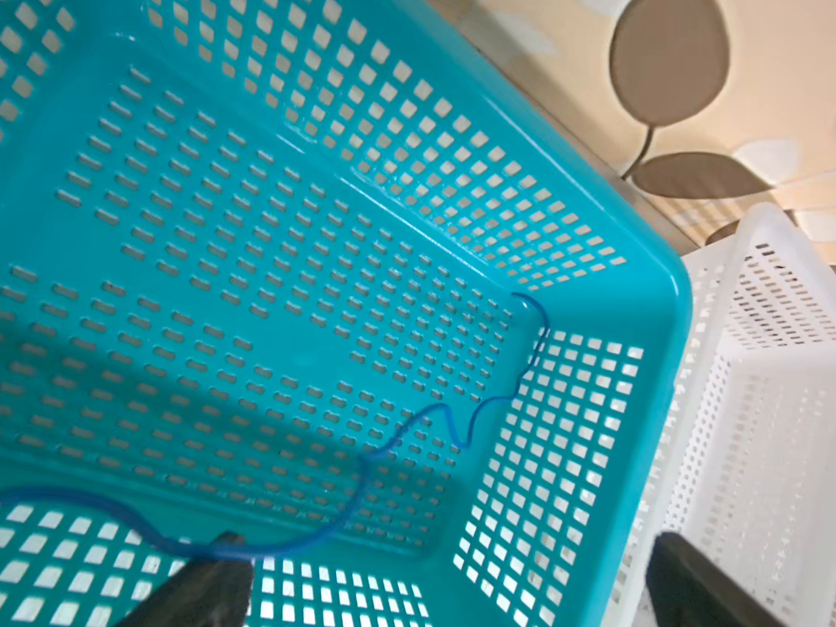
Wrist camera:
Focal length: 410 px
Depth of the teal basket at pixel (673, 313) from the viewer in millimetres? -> It's about 234 mm away.
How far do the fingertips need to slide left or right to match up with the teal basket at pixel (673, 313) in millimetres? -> 130 mm to the right to line up with the teal basket at pixel (673, 313).
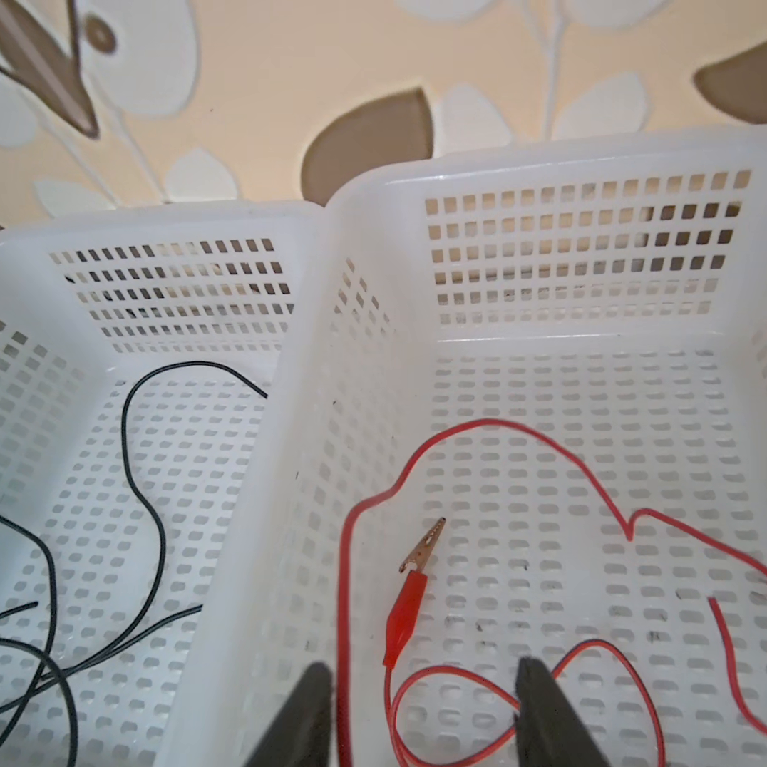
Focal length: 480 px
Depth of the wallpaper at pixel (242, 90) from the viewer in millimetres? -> It's about 278 mm away.
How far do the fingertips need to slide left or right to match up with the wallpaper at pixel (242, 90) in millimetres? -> 102 mm to the left to line up with the wallpaper at pixel (242, 90).
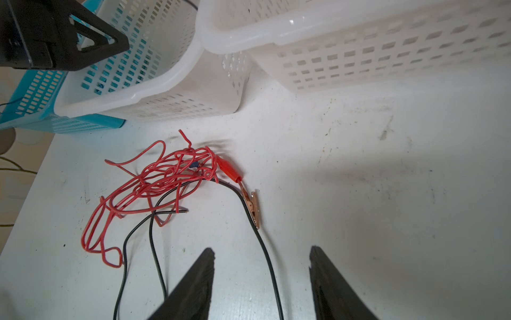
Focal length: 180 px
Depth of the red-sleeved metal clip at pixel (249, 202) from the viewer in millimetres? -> It's about 183 mm away.
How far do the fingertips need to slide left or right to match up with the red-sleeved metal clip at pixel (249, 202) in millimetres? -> 11 mm to the left to line up with the red-sleeved metal clip at pixel (249, 202).
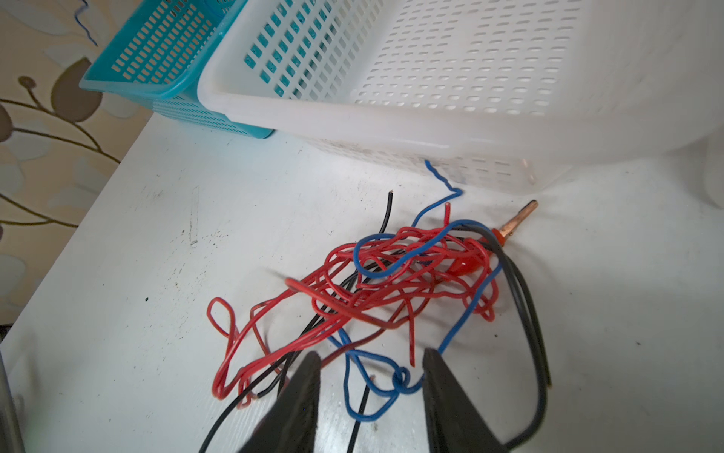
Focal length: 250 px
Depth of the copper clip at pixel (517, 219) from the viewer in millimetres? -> It's about 154 mm away.
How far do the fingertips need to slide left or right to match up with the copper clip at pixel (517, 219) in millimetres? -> 91 mm to the right to line up with the copper clip at pixel (517, 219).
